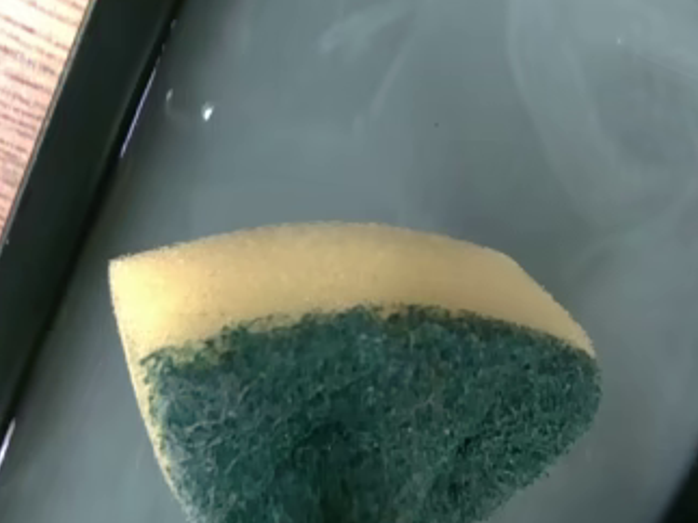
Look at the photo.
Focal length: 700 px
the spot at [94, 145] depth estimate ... 14.3 centimetres
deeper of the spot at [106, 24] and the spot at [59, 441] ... the spot at [59, 441]
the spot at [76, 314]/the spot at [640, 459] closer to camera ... the spot at [76, 314]
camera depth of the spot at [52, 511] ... 16.8 centimetres
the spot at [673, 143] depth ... 17.8 centimetres
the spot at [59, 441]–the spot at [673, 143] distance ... 16.8 centimetres
